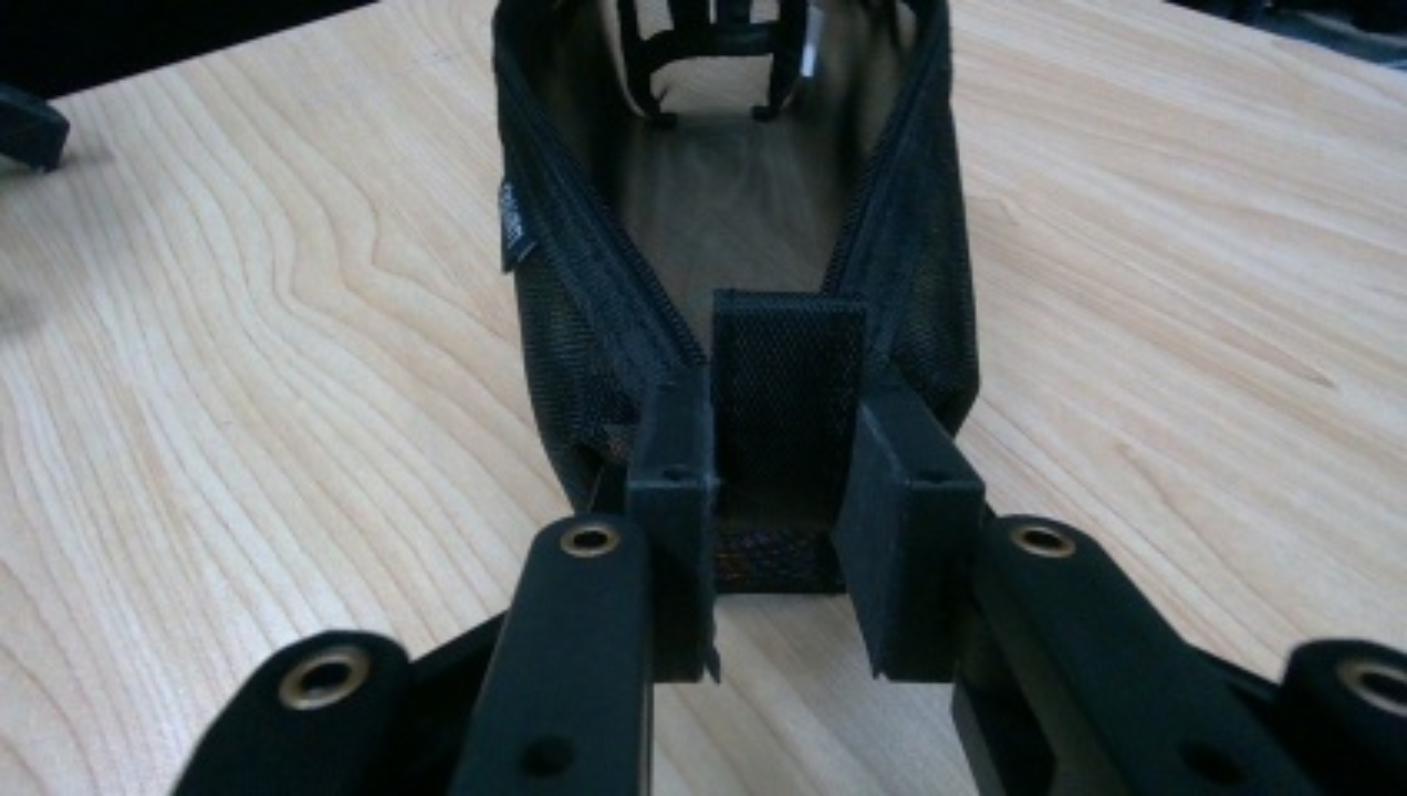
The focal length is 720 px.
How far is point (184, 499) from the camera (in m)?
0.171
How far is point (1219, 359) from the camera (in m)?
0.188
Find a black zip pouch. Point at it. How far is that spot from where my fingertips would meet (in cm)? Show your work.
Where the fingertips would meet: pixel (759, 439), depth ≈ 11.2 cm
Black zip pouch: pixel (735, 233), depth ≈ 22.4 cm
Forward = object depth − fingertip depth = 22.4 − 11.2 = 11.2 cm
Right of the fingertips ≈ 0.1 cm
Down from the fingertips ≈ -5.7 cm
Distance = √(forward² + right² + down²) = √(11.2² + 0.1² + (-5.7)²) = 12.6 cm
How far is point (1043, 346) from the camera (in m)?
0.194
